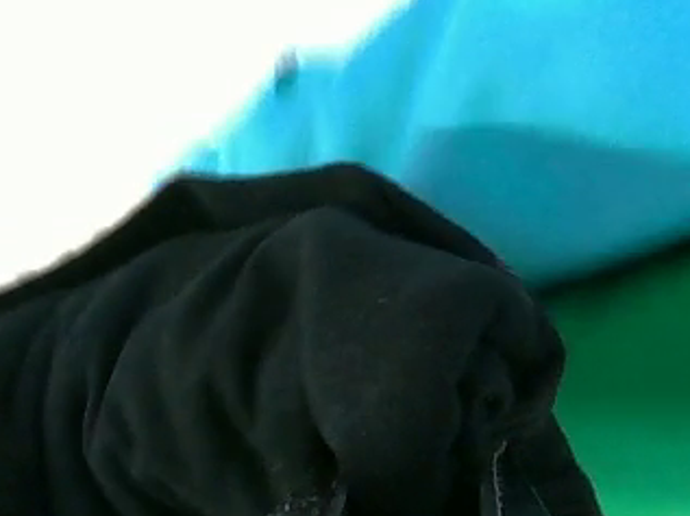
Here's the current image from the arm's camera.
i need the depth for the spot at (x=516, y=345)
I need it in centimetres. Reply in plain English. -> The spot at (x=516, y=345) lies at roughly 12.8 cm from the camera.
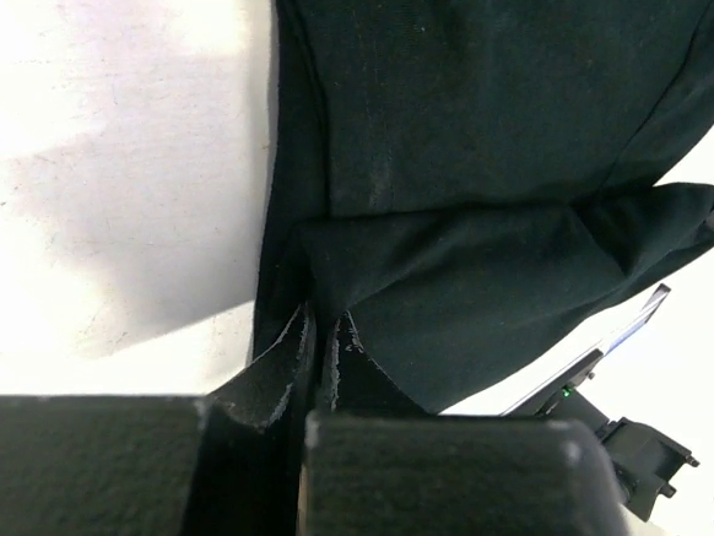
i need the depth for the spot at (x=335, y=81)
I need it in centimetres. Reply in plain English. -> The spot at (x=335, y=81) lies at roughly 11.6 cm from the camera.
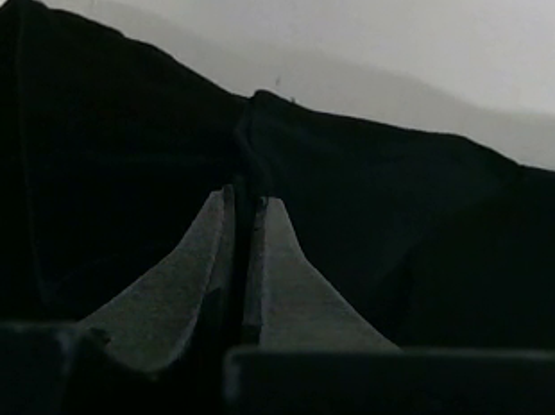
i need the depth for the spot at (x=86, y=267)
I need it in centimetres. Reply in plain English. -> The spot at (x=86, y=267) lies at roughly 30.5 cm from the camera.
